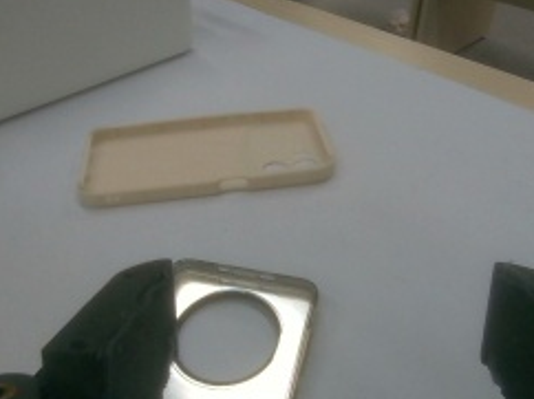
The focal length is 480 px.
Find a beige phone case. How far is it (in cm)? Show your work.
Pixel: (204, 159)
Edges: (81, 170), (329, 142)
Size in the image = sqrt((329 - 81)^2 + (170 - 142)^2) = 250 px
Actual size ≈ 16.9 cm
Depth = focal length * actual size / size in the image = 480 * 16.9 / 250 = 32.4 cm
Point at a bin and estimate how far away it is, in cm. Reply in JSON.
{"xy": [5, 49], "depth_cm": 33.7}
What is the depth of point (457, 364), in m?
0.220
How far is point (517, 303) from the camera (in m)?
0.086
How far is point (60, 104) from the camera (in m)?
0.385
